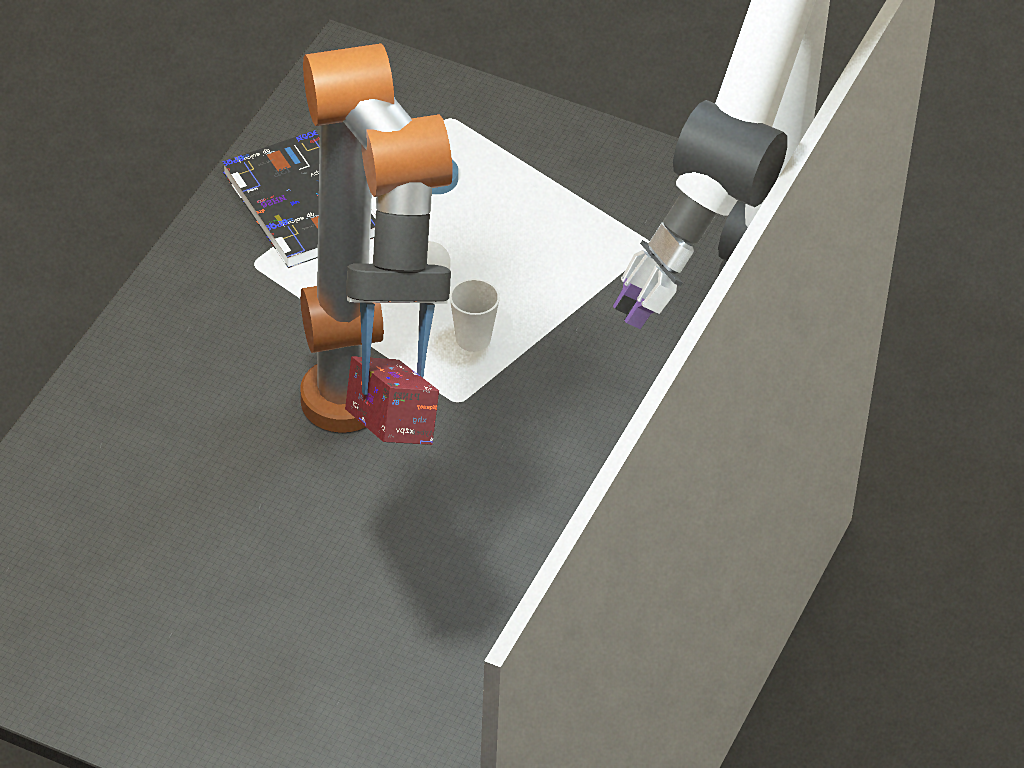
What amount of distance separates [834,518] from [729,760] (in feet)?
1.487

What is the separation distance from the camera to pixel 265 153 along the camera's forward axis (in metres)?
5.065

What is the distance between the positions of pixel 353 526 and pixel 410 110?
2.762ft

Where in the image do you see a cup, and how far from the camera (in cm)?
(474, 313), 476.1 cm

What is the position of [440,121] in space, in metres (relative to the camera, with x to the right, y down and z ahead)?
(-0.090, -0.330, 4.220)

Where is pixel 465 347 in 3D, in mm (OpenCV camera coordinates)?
(-67, -52, 4827)

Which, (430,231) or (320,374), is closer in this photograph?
(320,374)

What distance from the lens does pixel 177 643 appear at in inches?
175.45

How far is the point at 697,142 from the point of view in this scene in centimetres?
430.5

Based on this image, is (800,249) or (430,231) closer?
(800,249)

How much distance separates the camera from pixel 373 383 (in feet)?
14.013

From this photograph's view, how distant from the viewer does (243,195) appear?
16.460ft

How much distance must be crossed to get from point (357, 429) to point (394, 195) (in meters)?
0.586

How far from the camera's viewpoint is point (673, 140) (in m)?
5.144

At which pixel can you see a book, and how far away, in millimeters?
[283, 194], 5006 millimeters

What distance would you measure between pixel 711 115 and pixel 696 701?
0.987 meters

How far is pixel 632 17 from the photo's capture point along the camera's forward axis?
21.107 feet

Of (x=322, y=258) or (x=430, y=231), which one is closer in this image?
(x=322, y=258)

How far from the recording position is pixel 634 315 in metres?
4.378
